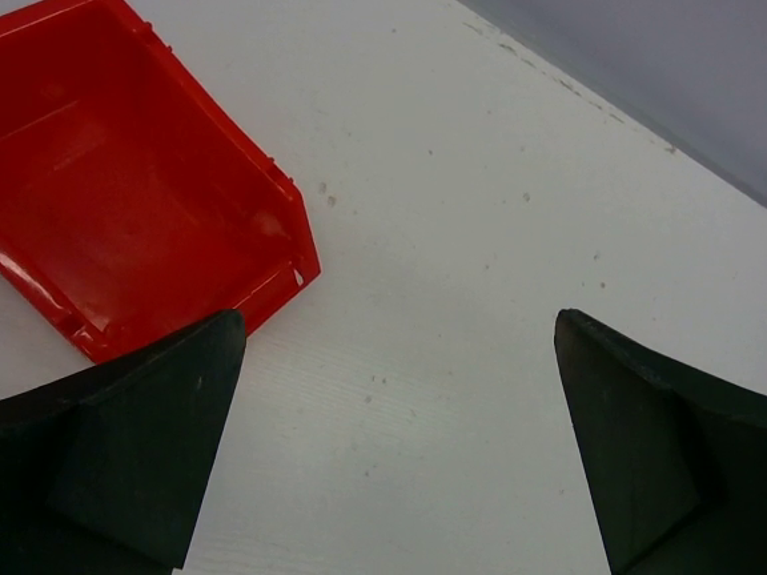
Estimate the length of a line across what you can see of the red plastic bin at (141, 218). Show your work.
Physical span ≈ 12.1 cm
Opposite edges: (8, 278), (209, 98)
Span in the image = sqrt((209 - 8)^2 + (278 - 98)^2) = 270 px
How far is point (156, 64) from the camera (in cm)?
25.8
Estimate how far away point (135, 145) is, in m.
0.309
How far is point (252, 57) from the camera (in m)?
0.368
